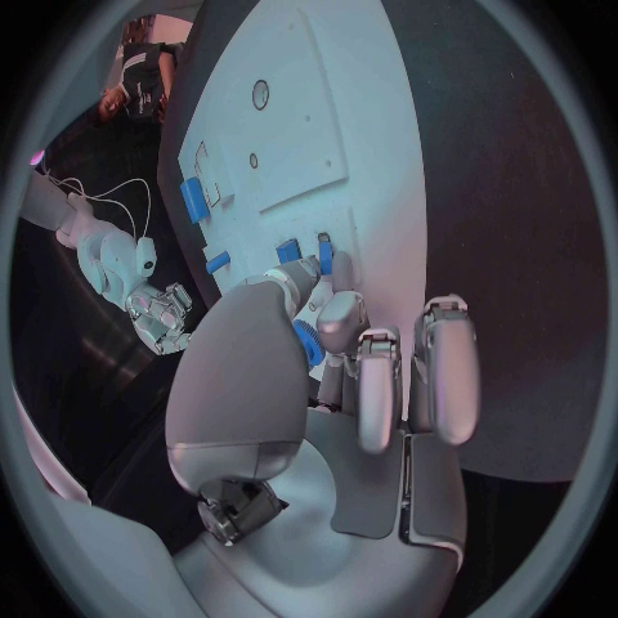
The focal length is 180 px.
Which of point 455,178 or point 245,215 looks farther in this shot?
point 245,215

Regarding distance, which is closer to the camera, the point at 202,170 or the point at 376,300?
the point at 376,300

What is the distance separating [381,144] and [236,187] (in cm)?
17.3

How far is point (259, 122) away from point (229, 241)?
151 millimetres

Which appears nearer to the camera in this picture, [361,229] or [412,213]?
[412,213]

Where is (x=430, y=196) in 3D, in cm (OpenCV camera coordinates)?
(7.4, -5.7, 8.6)

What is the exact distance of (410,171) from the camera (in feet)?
0.280

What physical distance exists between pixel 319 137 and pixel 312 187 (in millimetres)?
32

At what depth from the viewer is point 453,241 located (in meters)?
0.089

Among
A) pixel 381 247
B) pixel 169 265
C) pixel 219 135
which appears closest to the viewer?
pixel 381 247

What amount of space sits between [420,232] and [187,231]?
0.533 m

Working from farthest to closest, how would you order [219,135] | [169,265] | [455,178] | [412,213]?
1. [169,265]
2. [219,135]
3. [412,213]
4. [455,178]

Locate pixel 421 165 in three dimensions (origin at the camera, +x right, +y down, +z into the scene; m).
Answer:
(0.066, -0.070, 0.080)

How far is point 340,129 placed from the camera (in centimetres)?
9.4

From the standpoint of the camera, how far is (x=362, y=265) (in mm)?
139

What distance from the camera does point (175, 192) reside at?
13.44 inches

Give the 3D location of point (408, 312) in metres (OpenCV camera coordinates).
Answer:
(0.079, 0.002, 0.131)

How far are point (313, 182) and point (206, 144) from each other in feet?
0.518

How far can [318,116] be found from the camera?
0.092 m

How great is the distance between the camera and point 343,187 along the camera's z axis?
116 millimetres

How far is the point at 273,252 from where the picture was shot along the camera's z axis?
19.2cm

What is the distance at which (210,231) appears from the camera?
0.283 meters

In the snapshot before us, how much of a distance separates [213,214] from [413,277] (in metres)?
0.299
